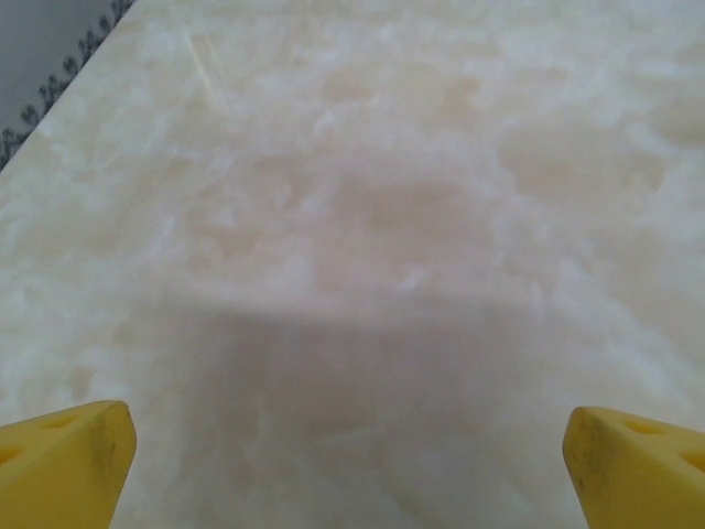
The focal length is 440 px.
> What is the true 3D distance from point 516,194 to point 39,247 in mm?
227
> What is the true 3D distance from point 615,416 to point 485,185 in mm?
134
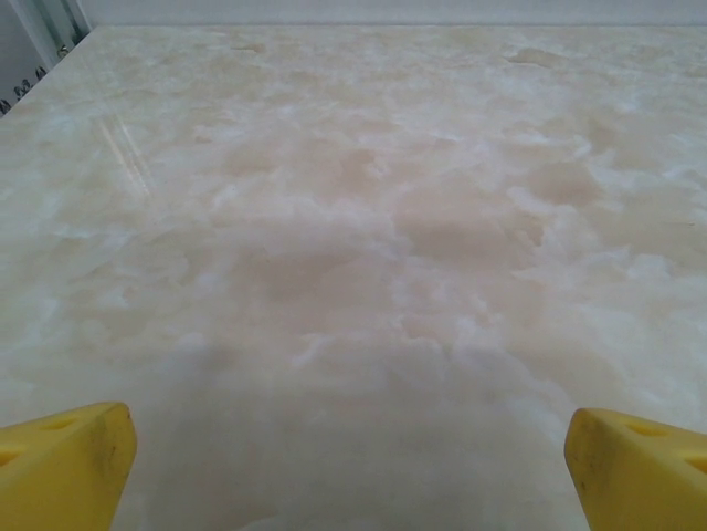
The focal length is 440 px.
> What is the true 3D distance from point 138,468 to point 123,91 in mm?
274
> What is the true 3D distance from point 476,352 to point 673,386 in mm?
71
